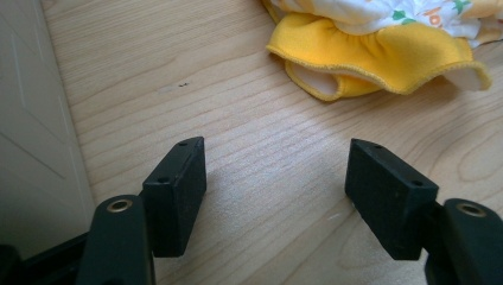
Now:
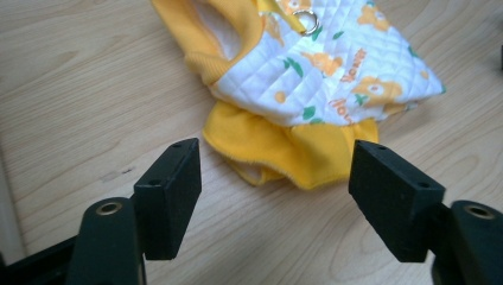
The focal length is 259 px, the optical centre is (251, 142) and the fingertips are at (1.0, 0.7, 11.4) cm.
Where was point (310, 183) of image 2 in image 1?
[405, 85]
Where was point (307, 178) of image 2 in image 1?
[402, 78]
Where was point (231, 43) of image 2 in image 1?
out of view
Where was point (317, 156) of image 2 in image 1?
[414, 51]
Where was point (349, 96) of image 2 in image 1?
[444, 4]
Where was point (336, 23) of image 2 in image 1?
out of view
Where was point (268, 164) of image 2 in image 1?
[352, 67]
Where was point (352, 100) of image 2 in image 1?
[450, 6]
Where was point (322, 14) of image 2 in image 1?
out of view
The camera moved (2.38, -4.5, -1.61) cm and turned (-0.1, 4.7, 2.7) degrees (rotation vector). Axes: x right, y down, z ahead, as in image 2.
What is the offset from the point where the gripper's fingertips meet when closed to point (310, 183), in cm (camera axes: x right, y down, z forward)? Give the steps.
Match in image 1: (405, 85)
Lens distortion: small
Corrected for the turn = (405, 85) rotated by (0.1, -4.7, -2.7) degrees = (375, 81)
Shift in y = 81 − 183 = -102 px
Pixels from centre = 81 − 142 = -61 px
Depth = (focal length × move down − pixels from centre × move ahead) / shift = (259 × (-4.5) − (-61) × (-1.61)) / (-102) = (-1165.5 − 98.21) / (-102) = -1263.71 / (-102) = 12.4 cm
Right of the camera = (x − centre x) × depth / focal length = (310 − 251) × 12.4 / 259 = 2.8 cm
Down from the camera = (y − centre y) × depth / focal length = (183 − 142) × 12.4 / 259 = 2.0 cm
From the fingertips = (right, down, depth) − fingertips = (2.8, 2.0, 12.4) − (1.0, 0.7, 11.4) = (1.8, 1.3, 1.0) cm
Would closing now pinch that exact spot? maybe
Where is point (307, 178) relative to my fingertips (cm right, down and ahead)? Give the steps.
Match in image 1: (402, 78)
Lens distortion: small
Corrected for the turn = (402, 78) rotated by (0.1, -4.7, -2.7) degrees = (372, 74)
Shift in y = 74 − 178 = -104 px
Pixels from centre = 74 − 142 = -68 px
Depth = (focal length × move down − pixels from centre × move ahead) / shift = (259 × (-4.5) − (-68) × (-1.61)) / (-104) = (-1165.5 − 109.48) / (-104) = -1274.98 / (-104) = 12.3 cm
Right of the camera = (x − centre x) × depth / focal length = (307 − 251) × 12.3 / 259 = 2.7 cm
Down from the camera = (y − centre y) × depth / focal length = (178 − 142) × 12.3 / 259 = 1.7 cm
From the fingertips = (right, down, depth) − fingertips = (2.7, 1.7, 12.3) − (1.0, 0.7, 11.4) = (1.7, 1.0, 0.9) cm
Would closing now pinch that exact spot? maybe
